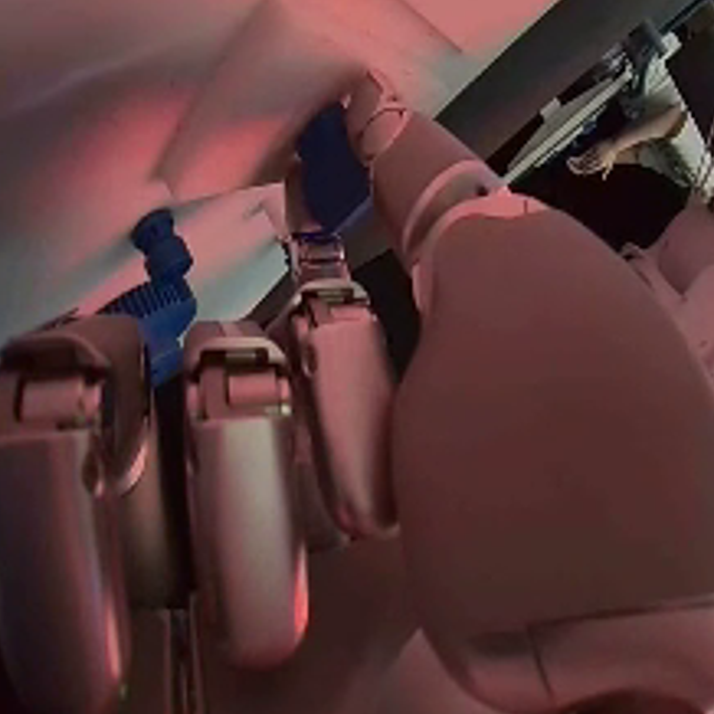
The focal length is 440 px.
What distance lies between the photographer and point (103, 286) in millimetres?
140

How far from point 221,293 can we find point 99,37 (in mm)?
194

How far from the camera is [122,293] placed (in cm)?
15.2

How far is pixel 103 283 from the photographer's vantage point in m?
0.14

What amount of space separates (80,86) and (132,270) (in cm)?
8.7

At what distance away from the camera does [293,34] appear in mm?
92

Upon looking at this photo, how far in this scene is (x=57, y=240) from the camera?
0.10 metres

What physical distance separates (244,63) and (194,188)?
0.04 meters

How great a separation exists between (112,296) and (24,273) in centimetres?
5.4

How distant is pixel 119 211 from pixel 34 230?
0.03m

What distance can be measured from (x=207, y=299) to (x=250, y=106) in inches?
5.95

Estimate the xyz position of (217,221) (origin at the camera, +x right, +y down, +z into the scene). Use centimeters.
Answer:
(-5.4, -4.1, 16.4)

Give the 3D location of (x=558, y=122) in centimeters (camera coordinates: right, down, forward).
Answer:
(66.1, -61.2, 126.6)

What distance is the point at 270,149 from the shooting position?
13.0 cm

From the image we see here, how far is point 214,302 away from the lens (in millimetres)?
259

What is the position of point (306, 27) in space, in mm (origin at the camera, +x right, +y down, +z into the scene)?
(-14, -62, 93)

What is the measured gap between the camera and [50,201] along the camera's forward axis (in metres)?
0.09

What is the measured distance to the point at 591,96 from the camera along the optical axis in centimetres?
120.0
